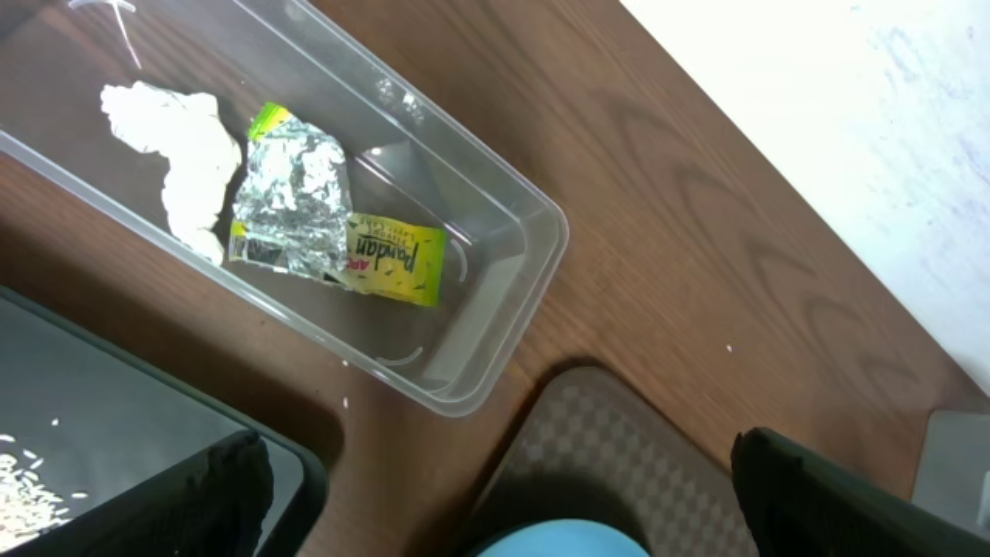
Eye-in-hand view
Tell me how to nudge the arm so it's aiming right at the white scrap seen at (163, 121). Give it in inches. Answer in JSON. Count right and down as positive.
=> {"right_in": -7.2, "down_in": -1.2}
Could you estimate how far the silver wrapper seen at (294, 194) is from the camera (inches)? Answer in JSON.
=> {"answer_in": 11.7}
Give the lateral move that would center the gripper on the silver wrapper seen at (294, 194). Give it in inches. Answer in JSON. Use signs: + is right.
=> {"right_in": -4.8}
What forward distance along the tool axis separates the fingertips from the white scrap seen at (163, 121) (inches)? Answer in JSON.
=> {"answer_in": 8.3}
